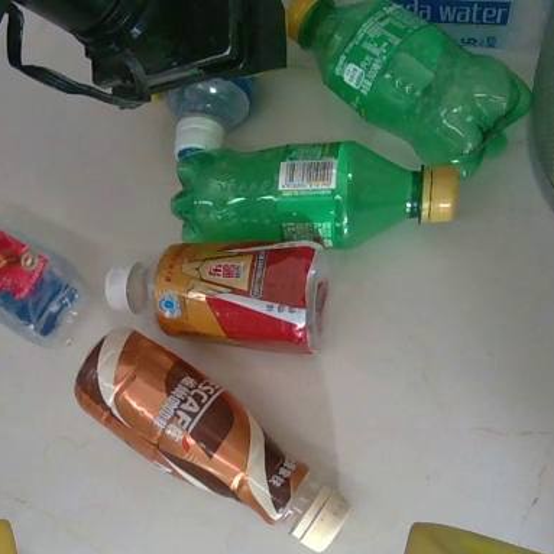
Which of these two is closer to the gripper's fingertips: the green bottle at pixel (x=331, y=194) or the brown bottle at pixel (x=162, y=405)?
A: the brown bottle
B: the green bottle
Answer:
A
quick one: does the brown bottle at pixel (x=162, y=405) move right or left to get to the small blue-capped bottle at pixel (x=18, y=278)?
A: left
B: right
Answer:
A
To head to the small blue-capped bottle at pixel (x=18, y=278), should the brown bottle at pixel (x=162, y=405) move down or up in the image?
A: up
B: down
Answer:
A
